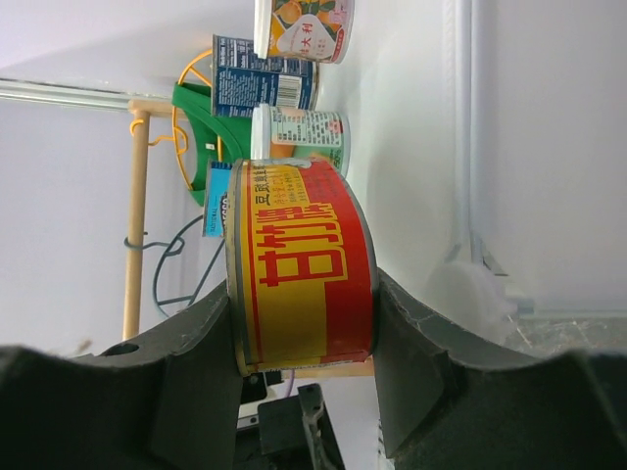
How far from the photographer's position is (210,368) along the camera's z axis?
84 millimetres

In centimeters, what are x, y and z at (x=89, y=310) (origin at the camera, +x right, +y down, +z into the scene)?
(-47.6, 15.9, 80.7)

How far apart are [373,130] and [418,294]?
0.381 feet

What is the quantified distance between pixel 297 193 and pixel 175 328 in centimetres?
6.0

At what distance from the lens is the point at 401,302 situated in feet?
0.345

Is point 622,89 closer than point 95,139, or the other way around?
point 622,89

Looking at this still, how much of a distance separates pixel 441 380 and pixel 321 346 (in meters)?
0.054

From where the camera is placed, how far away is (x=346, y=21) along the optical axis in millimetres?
299

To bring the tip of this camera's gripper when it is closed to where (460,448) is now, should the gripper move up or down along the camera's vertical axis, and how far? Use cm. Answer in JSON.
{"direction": "down", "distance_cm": 1.8}

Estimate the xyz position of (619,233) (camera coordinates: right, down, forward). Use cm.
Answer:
(12.0, -0.1, 14.8)

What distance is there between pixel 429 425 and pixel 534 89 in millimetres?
130

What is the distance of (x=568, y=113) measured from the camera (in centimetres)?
14.5

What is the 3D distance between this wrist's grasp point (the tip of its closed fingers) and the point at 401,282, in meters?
0.053

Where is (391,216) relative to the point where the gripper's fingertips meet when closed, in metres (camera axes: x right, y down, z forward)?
(0.042, -0.027, 0.047)

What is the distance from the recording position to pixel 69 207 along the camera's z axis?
31.73 inches

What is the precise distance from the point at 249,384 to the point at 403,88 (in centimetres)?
30.7

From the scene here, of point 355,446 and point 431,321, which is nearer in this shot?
point 431,321

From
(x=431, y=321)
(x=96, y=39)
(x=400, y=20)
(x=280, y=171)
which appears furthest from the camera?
(x=96, y=39)

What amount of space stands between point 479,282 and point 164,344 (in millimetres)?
94

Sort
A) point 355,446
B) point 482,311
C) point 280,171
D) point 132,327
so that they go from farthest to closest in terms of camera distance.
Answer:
1. point 355,446
2. point 132,327
3. point 280,171
4. point 482,311

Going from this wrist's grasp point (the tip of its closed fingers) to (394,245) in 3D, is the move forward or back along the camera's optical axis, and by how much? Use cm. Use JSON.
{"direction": "forward", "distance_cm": 4.1}

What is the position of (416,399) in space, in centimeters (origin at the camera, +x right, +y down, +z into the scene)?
(2.1, 3.3, 7.6)

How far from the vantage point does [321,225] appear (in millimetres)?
115

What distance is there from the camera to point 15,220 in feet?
2.580

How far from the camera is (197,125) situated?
0.719 metres

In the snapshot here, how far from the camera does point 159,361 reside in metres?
0.057

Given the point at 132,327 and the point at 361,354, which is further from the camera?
the point at 132,327
